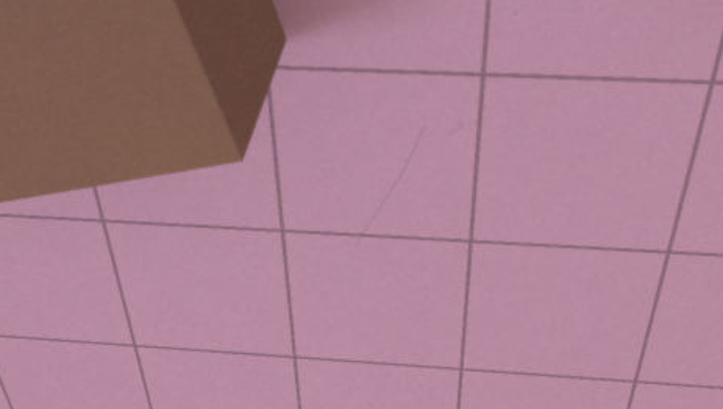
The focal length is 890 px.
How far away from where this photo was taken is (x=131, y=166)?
155mm

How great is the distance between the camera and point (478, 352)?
0.783 ft

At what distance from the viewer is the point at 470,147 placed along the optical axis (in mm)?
198

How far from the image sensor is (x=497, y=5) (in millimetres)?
176

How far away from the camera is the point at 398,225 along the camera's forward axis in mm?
214

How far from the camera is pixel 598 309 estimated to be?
8.84 inches

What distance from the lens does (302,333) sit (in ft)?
0.793

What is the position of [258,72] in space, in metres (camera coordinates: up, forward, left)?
(0.025, 0.166, 0.019)

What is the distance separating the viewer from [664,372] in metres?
0.236

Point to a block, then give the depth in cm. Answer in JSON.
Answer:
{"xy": [24, 46], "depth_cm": 14.2}

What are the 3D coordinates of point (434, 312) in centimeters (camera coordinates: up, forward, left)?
(-2.8, 23.1, -1.9)
